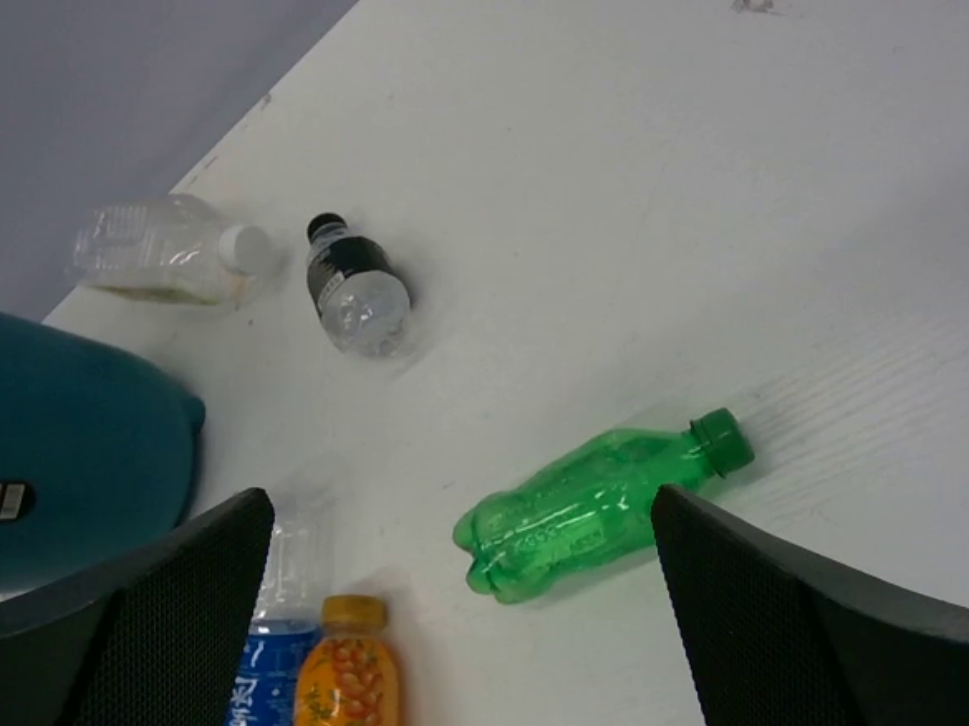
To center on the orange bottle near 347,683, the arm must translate left.
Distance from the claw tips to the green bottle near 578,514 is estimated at 18 centimeters.
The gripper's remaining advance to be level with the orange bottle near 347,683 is 4 centimeters.
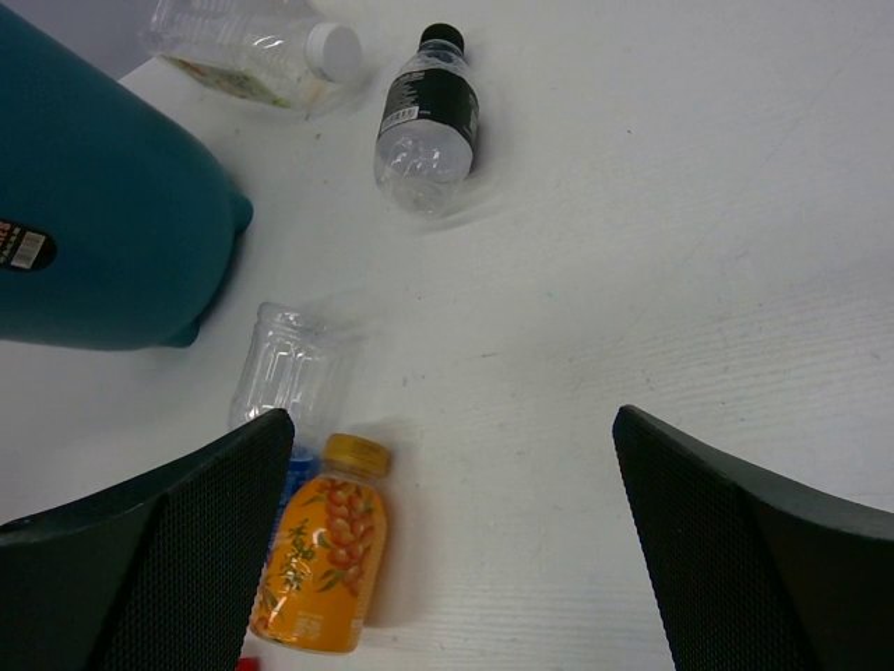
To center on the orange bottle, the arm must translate left.
